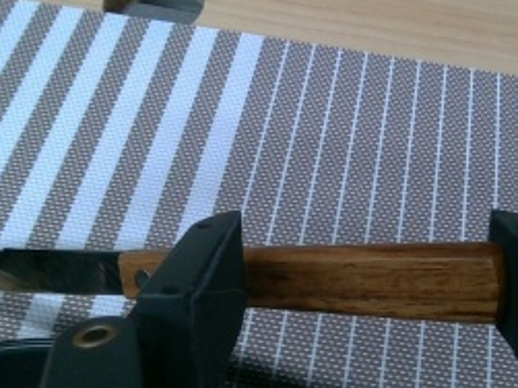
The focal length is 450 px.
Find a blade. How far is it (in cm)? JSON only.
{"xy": [3, 269], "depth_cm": 14.9}
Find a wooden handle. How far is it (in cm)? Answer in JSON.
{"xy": [434, 281], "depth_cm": 9.3}
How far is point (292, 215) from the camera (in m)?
0.18
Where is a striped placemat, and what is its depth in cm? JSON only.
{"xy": [93, 126], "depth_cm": 19.5}
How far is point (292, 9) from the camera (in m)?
0.23
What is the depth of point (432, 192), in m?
0.19
